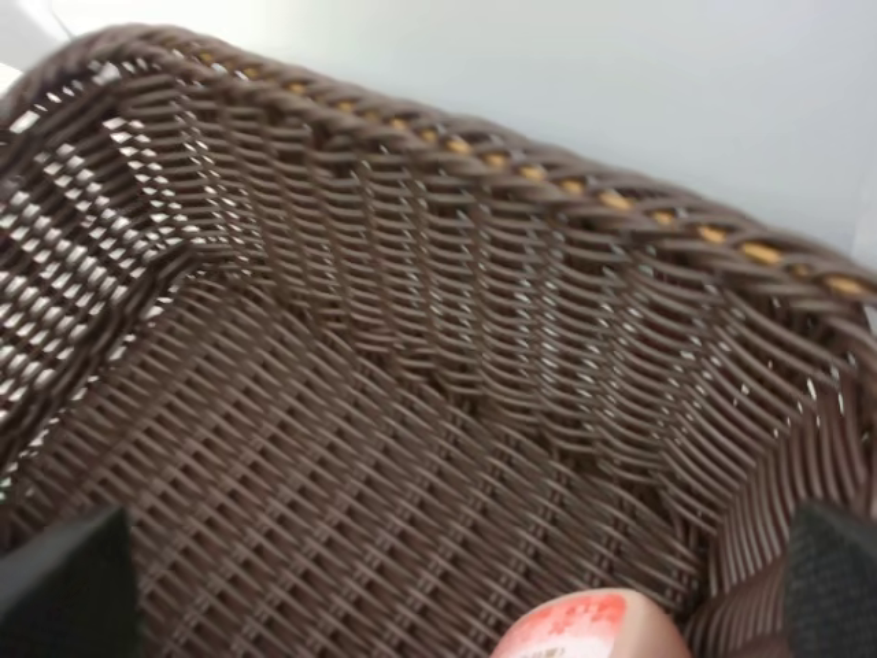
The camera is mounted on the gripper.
Question: What's the camera depth reading for the pink white-capped bottle seen at [589, 632]? Answer in cm. Reply in plain English.
Answer: Depth: 19.5cm.

Question: Check: the pink white-capped bottle seen at [589, 632] lies to the left of the end effector?
Answer: nope

Question: How should I move, left or right, to get my gripper in line with the dark olive-brown basket seen at [413, 344]? Reply in plain English.
Answer: That's left.

Question: Looking down the gripper's axis, how far ahead of the tips is the dark olive-brown basket seen at [413, 344]? Answer in cm. Reply in plain English.
Answer: 16.0cm or so.

